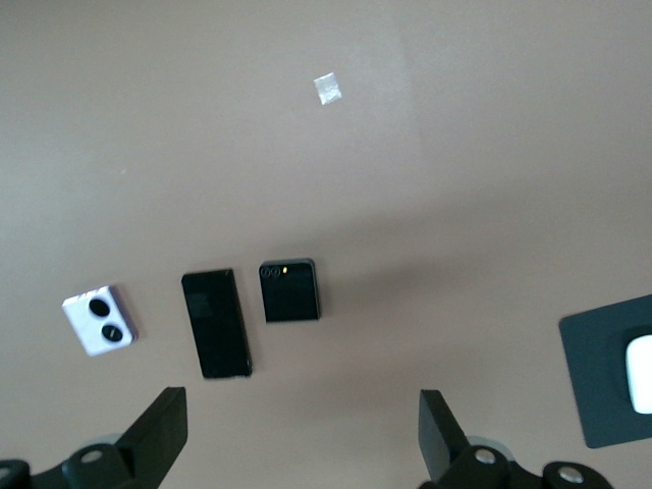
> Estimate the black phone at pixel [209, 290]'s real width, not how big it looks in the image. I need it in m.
0.072 metres.
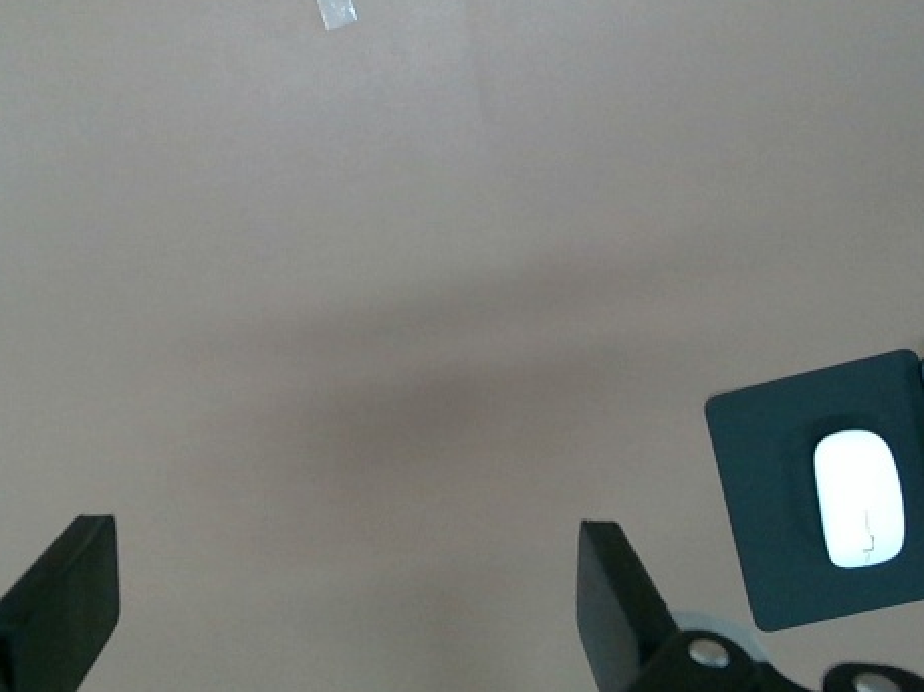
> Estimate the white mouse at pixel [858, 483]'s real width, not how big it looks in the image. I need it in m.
0.058 metres.
